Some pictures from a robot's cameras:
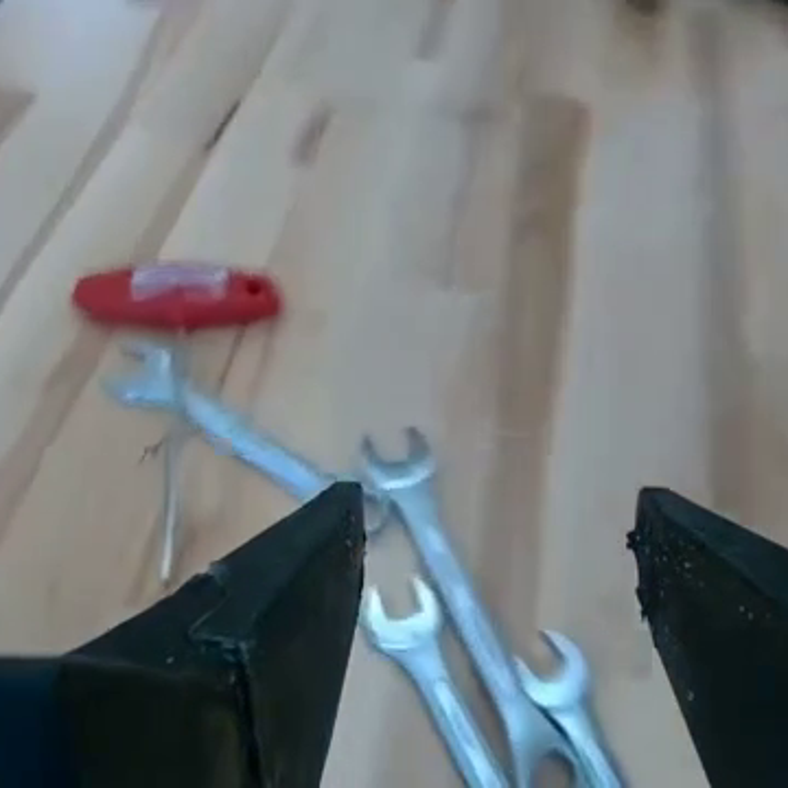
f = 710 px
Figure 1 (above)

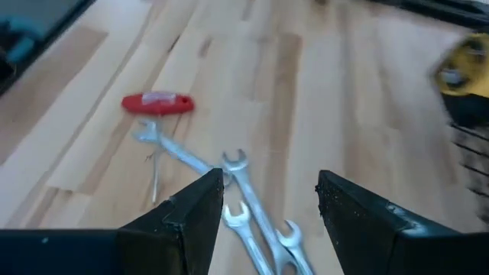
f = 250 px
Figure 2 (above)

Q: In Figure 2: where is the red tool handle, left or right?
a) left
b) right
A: a
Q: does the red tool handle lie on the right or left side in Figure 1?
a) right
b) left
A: b
